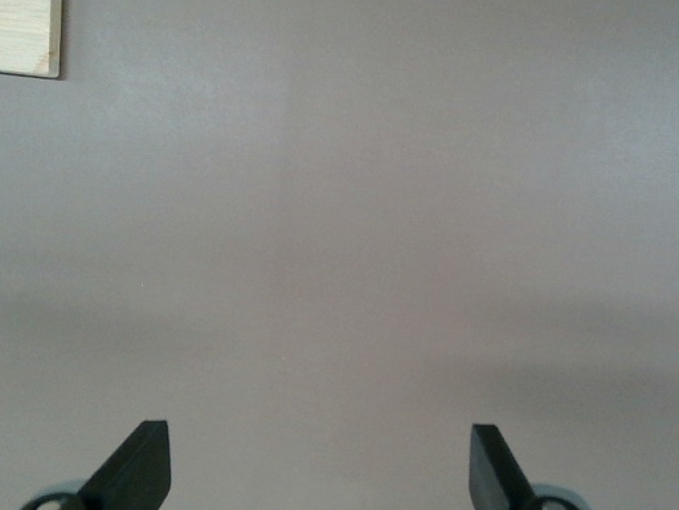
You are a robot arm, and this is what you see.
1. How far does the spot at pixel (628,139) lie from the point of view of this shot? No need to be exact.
490 mm
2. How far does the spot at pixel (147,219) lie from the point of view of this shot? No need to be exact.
550 mm
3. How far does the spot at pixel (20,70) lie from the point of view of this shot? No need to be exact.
532 mm
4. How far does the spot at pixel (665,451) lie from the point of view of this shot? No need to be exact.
537 mm
